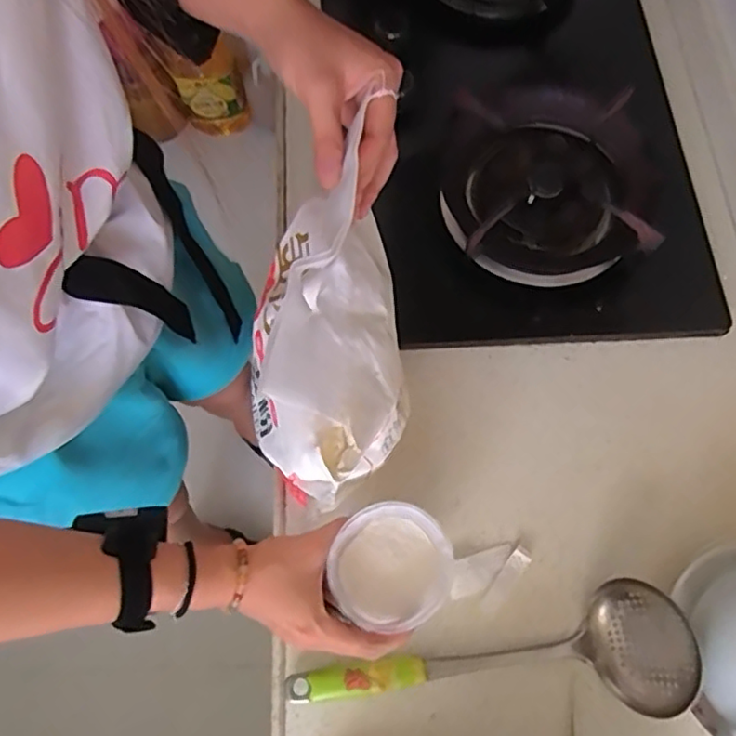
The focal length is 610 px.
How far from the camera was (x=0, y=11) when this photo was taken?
0.784 ft

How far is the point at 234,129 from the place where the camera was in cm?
162.5

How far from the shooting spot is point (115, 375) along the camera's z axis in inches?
19.10

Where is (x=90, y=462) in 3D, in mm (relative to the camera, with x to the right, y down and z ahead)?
(-251, 85, 550)

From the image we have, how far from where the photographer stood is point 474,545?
0.582m

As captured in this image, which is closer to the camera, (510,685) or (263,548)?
(263,548)

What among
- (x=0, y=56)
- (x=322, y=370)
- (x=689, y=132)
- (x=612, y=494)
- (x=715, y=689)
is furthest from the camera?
(x=689, y=132)

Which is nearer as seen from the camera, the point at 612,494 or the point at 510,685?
the point at 510,685

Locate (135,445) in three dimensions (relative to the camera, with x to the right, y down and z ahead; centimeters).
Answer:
(-23.7, 7.9, 61.9)

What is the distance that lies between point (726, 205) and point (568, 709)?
56.6 centimetres

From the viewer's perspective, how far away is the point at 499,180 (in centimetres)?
69.6

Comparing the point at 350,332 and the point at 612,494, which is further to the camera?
the point at 612,494

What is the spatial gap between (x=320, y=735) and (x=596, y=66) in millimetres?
870

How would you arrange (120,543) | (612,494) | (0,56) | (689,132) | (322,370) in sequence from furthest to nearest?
(689,132), (612,494), (120,543), (322,370), (0,56)

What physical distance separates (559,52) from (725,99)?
0.864 feet

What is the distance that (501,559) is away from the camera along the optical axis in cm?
57.8

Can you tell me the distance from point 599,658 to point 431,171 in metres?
0.554

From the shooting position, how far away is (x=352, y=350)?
0.381 metres

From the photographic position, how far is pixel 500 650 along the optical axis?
554 millimetres

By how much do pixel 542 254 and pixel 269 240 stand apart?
115.9 centimetres

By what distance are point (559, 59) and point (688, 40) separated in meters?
0.173

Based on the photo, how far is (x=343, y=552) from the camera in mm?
500

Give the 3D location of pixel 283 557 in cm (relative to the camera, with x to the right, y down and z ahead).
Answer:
(-6.4, 14.3, 46.3)
